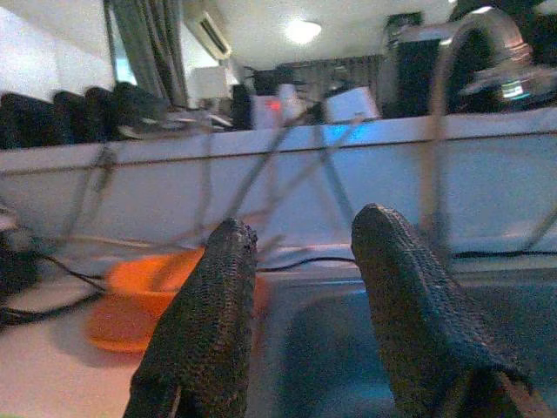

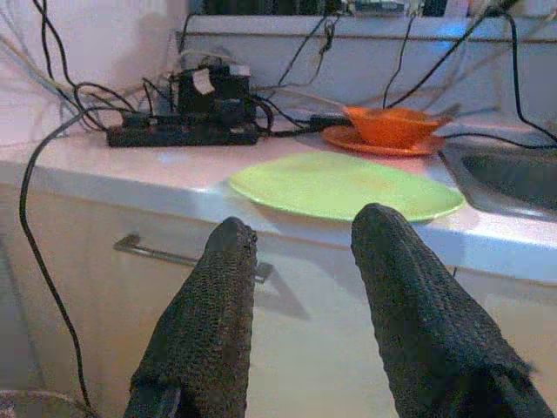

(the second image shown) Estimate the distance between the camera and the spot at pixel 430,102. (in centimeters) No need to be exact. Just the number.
77
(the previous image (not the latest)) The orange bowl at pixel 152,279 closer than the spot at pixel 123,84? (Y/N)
Y
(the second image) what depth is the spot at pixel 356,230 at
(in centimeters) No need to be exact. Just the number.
10
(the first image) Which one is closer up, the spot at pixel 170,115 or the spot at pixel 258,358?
spot at pixel 258,358
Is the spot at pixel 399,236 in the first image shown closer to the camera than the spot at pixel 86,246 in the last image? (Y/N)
Y
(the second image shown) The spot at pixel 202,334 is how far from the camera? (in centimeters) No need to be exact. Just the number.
6
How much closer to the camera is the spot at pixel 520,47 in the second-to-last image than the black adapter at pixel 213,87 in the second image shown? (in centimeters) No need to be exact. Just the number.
47
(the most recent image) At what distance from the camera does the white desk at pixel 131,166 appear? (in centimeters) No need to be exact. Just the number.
49
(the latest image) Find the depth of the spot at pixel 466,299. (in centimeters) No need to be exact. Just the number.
6
